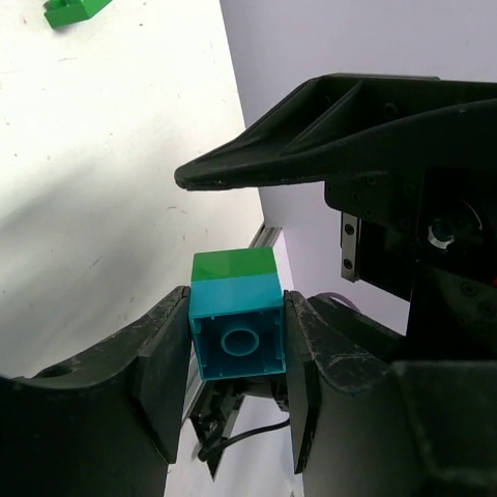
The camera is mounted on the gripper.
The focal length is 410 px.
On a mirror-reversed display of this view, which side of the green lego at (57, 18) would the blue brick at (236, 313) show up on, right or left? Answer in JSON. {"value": "left"}
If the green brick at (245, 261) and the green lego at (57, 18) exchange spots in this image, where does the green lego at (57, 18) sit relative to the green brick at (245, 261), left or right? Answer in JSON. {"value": "right"}
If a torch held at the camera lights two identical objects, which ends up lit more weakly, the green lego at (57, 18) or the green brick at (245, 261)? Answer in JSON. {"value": "the green lego"}
